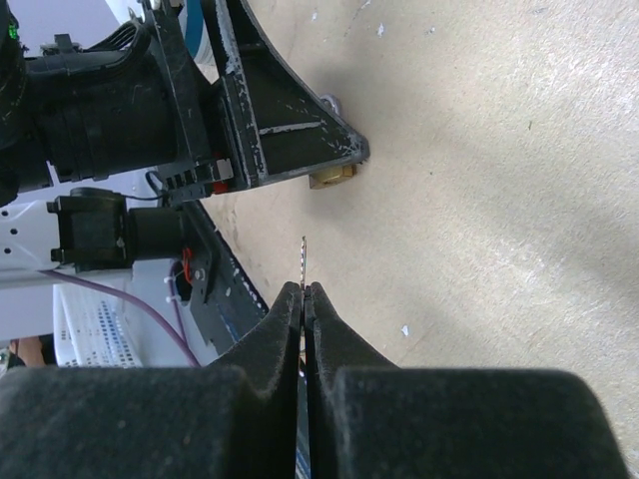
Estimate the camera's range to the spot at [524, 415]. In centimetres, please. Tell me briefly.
The distance between the lens and the spot at [524, 415] is 3.2 cm.
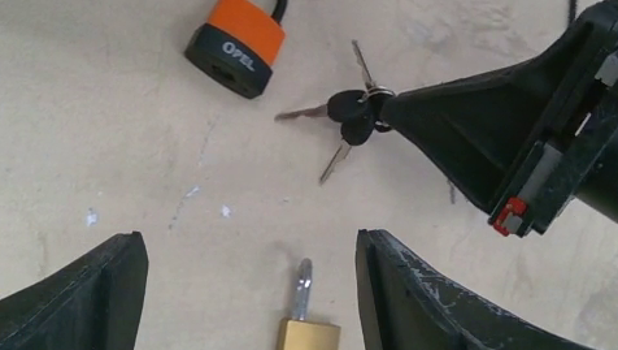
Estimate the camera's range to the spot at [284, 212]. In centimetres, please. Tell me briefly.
The distance between the lens and the spot at [284, 212] is 32.4 cm.
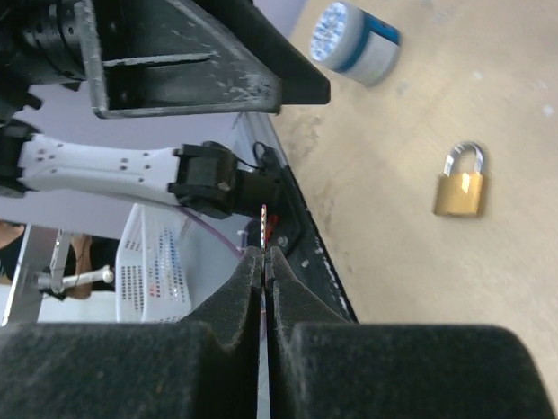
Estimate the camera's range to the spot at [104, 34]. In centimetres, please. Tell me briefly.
The distance between the lens and the spot at [104, 34] is 16.9 cm.
